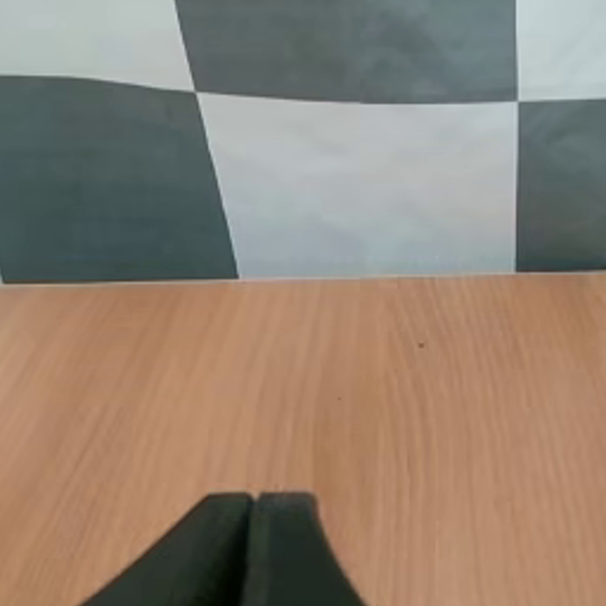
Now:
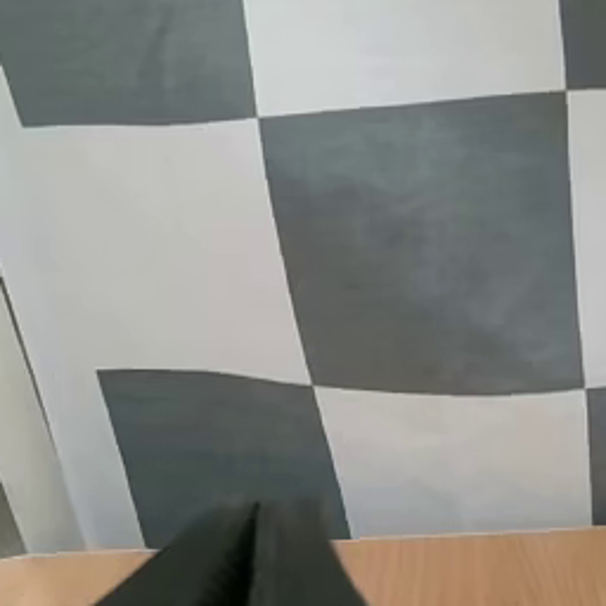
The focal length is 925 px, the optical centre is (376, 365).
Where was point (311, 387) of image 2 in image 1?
[194, 94]
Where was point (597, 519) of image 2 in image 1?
[521, 264]
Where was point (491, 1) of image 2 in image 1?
out of view
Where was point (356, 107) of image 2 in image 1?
out of view
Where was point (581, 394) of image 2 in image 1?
[512, 107]
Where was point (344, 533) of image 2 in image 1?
[230, 273]
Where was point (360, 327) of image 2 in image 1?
[253, 14]
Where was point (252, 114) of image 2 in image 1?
out of view
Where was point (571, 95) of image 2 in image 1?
out of view
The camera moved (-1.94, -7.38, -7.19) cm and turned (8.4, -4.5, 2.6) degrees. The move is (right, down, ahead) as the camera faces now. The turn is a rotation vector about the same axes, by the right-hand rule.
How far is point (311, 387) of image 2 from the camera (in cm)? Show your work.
Match in image 1: (194, 94)
Lens distortion: small
Corrected for the turn = (194, 94) rotated by (-8.4, 4.5, -2.6) degrees = (264, 245)
Shift in y = 245 - 387 = -142 px
Pixels from centre = 245 - 365 = -120 px
Depth = (focal length × move down - pixels from centre × move ahead) / shift = (925 × (-7.38) - (-120) × (-7.19)) / (-142) = (-6826.5 - 862.8) / (-142) = -7689.3 / (-142) = 54.1 cm
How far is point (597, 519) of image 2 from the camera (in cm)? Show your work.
Match in image 1: (521, 264)
Lens distortion: small
Corrected for the turn = (521, 264) rotated by (-8.4, 4.5, -2.6) degrees = (594, 391)
Shift in y = 391 - 519 = -128 px
Pixels from centre = 391 - 365 = 26 px
Depth = (focal length × move down - pixels from centre × move ahead) / shift = (925 × (-7.38) - 26 × (-7.19)) / (-128) = (-6826.5 - (-186.94)) / (-128) = -6639.56 / (-128) = 51.9 cm
